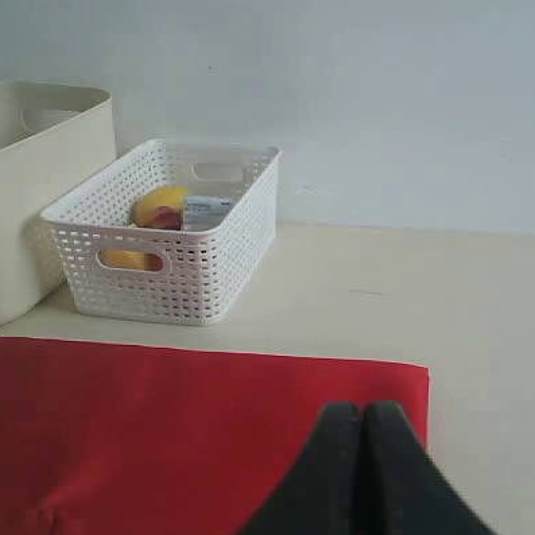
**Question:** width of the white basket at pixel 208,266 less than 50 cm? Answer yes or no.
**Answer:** Yes

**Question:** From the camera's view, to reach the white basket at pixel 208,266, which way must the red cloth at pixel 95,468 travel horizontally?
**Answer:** right

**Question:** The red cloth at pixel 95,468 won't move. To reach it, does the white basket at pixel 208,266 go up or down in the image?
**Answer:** down

